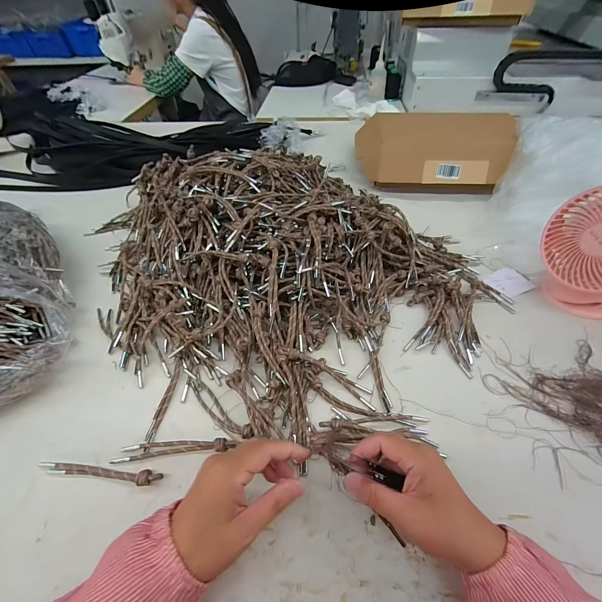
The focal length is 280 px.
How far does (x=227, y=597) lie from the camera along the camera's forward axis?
0.258 m

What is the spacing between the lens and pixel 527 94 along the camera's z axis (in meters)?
0.962

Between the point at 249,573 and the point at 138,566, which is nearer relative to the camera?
the point at 138,566

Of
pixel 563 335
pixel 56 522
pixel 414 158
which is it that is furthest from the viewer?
pixel 414 158

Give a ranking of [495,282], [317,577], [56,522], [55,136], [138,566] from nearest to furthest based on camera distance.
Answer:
[138,566], [317,577], [56,522], [495,282], [55,136]

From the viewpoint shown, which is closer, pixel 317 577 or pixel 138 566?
pixel 138 566

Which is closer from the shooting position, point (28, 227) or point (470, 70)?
point (28, 227)

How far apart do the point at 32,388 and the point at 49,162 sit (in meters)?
0.813

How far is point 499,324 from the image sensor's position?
0.443m

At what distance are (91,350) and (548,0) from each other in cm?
268.9

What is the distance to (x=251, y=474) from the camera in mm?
236

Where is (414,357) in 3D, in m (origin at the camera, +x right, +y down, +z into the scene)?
(0.170, 0.084, 0.415)

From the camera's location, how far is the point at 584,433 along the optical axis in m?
0.330

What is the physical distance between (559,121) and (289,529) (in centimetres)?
87.6

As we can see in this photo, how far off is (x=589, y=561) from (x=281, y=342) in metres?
0.399

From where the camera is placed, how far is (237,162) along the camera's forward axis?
0.556m

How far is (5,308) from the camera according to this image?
44.0cm

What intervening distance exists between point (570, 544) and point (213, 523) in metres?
0.357

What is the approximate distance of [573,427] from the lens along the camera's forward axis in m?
0.336

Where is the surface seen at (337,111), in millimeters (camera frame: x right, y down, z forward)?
(141, -707, 1060)

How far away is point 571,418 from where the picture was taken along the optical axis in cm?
34.1

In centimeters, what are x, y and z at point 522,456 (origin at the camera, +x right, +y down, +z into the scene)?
(26.5, 18.5, 32.4)

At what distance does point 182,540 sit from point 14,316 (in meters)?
0.447
